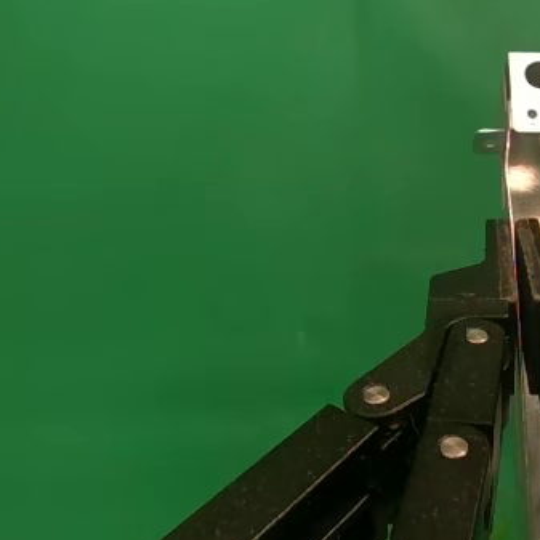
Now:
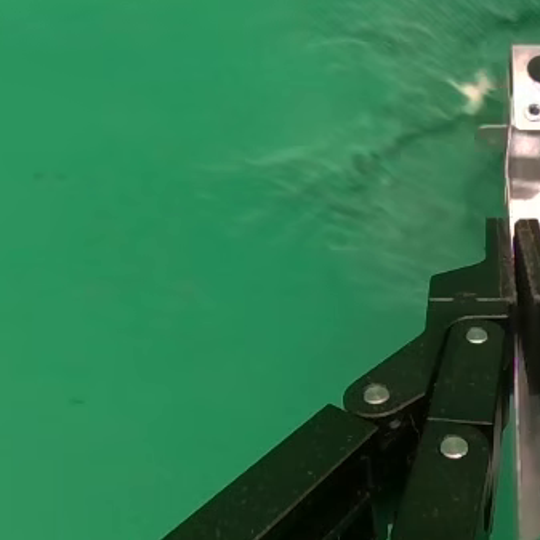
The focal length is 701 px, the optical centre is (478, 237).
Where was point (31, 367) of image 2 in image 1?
out of view
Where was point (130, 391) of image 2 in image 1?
out of view
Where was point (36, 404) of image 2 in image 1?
out of view
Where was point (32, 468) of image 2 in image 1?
out of view
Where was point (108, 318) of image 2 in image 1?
out of view
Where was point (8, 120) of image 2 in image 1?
out of view
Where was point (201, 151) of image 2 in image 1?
out of view
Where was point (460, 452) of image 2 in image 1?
on the gripper
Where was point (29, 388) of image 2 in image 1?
out of view
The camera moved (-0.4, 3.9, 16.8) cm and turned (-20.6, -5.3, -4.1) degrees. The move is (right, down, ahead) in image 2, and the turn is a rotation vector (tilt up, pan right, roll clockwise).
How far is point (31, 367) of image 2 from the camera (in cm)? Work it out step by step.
In image 1: out of view, so can't triangulate
Estimated depth ≈ 17.6 cm
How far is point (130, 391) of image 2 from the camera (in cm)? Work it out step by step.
In image 1: out of view, so can't triangulate
Estimated depth ≈ 17.5 cm
